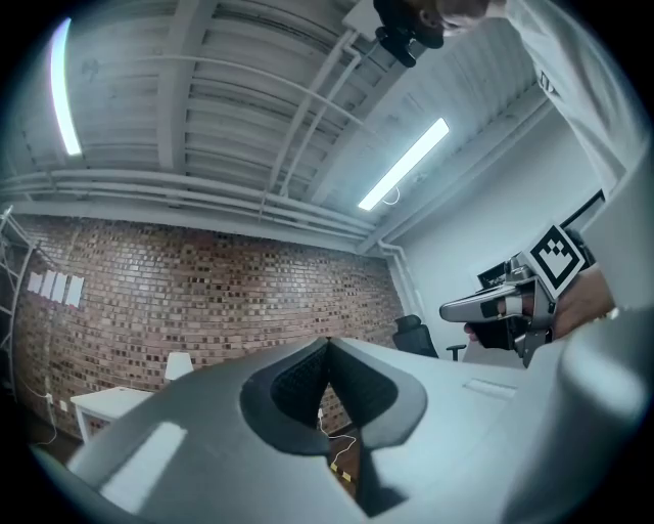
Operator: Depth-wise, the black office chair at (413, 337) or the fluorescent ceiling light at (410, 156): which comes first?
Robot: The fluorescent ceiling light.
